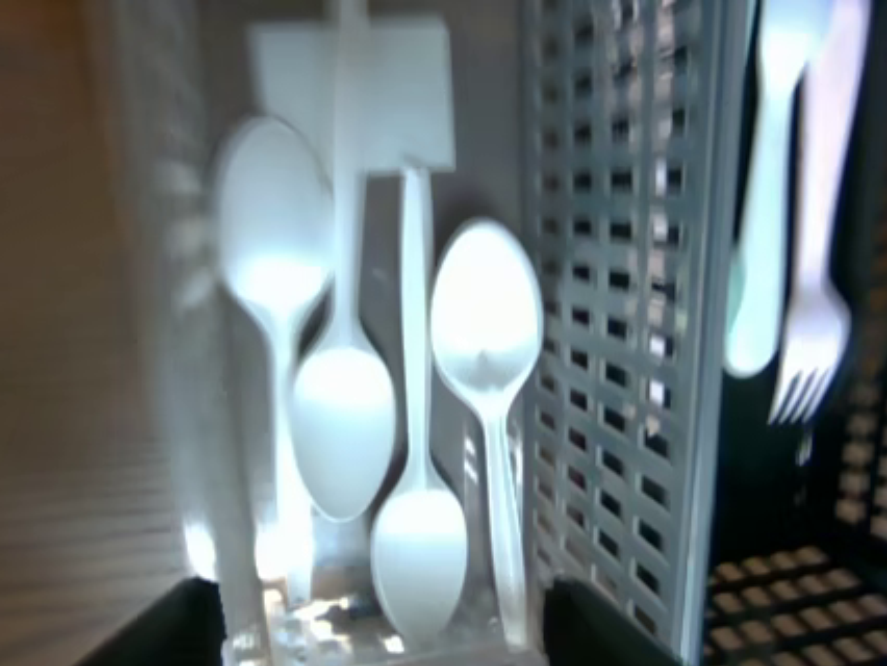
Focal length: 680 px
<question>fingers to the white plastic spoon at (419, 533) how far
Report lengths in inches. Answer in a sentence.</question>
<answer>The white plastic spoon at (419, 533) is located 6.1 in from the end effector's fingertips.</answer>
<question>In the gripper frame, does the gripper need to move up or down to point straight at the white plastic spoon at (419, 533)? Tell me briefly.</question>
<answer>Move down.</answer>
